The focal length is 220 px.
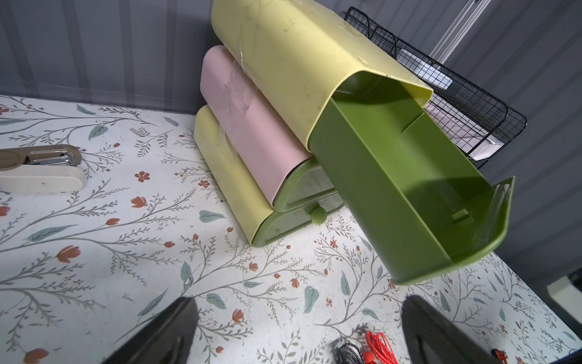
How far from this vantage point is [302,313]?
24.9 cm

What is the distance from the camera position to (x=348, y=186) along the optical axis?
151mm

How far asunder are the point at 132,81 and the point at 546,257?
3.133ft

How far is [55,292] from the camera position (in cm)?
18.3

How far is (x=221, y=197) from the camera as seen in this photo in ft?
1.02

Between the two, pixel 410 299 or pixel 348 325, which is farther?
pixel 348 325

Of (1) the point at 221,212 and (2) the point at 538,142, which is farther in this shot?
(2) the point at 538,142

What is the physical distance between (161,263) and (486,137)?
55.8 cm

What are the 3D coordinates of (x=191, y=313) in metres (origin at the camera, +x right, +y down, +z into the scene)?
(-0.043, 0.053, 0.093)

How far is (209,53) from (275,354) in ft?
1.04

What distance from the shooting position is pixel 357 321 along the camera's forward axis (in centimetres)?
27.0

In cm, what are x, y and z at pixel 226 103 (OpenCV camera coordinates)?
(-7.3, -8.3, 24.6)

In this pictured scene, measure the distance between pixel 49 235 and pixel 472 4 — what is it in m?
0.95

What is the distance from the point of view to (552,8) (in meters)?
0.48

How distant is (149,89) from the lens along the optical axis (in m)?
0.39

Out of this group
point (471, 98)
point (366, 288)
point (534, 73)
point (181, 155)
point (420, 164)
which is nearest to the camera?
point (420, 164)

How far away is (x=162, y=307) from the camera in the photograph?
203 millimetres
